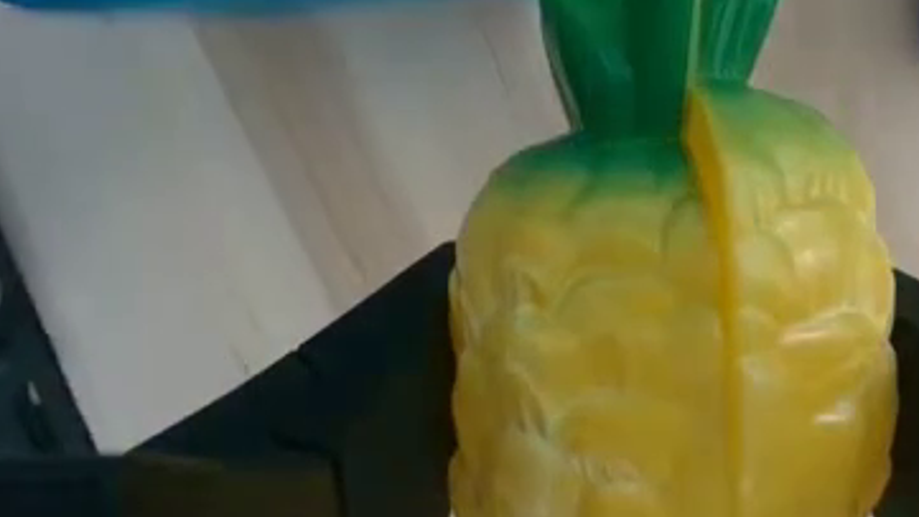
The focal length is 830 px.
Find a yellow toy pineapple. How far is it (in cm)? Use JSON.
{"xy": [668, 319], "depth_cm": 7.1}
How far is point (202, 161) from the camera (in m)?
0.20
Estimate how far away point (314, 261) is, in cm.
19.9
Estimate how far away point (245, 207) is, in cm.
20.0
